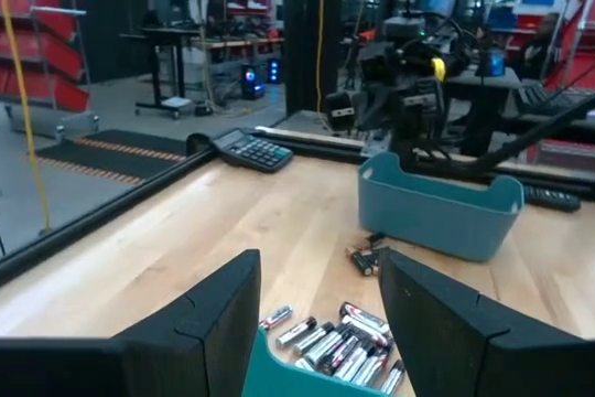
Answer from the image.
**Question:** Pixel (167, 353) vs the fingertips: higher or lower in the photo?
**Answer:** Lower.

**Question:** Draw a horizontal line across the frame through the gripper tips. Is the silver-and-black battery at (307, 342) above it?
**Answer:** No.

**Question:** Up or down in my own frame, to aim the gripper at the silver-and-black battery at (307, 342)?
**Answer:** Down.

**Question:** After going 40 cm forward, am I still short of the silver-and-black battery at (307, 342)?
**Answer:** No.

